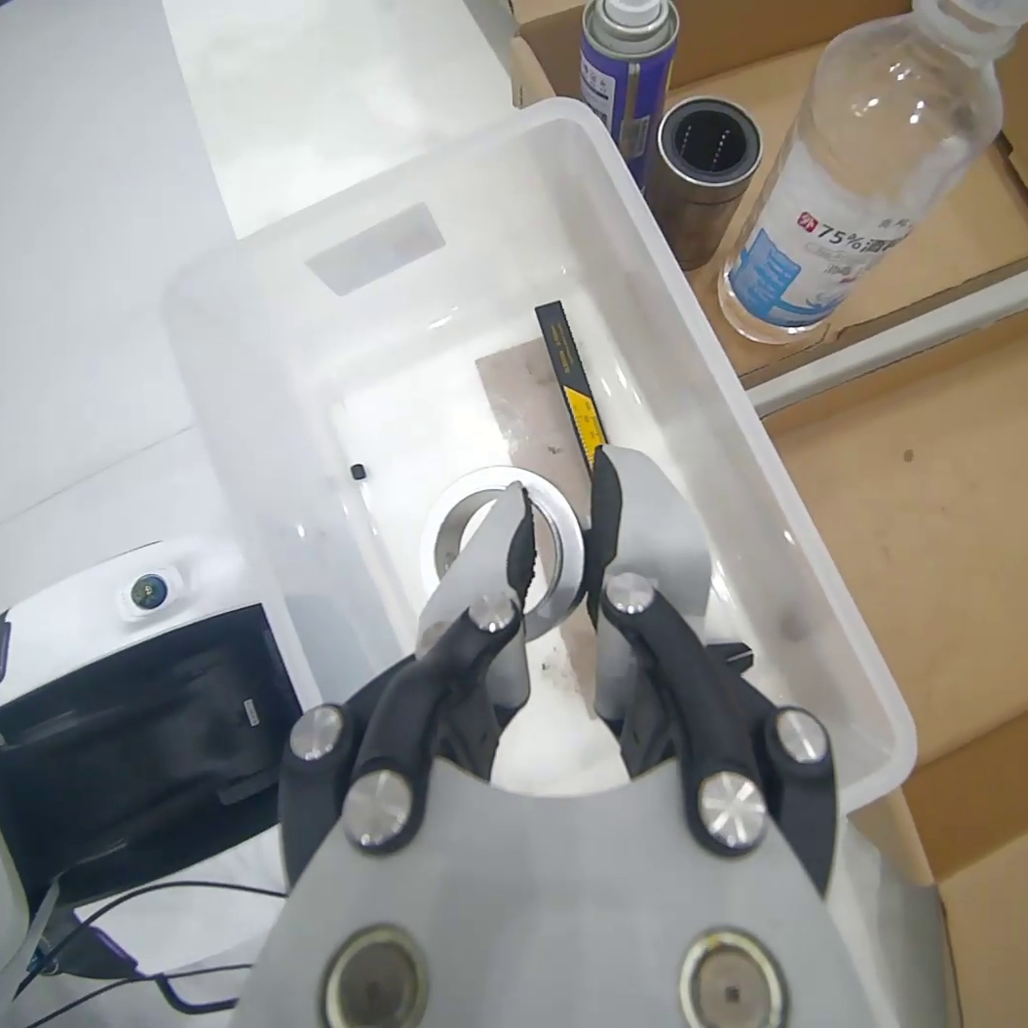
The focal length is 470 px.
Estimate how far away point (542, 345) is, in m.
0.273
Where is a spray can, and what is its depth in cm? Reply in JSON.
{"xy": [629, 40], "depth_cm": 18.9}
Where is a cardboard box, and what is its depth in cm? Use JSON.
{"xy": [1023, 211], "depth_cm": 27.7}
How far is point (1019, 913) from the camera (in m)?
0.183
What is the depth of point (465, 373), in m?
0.273
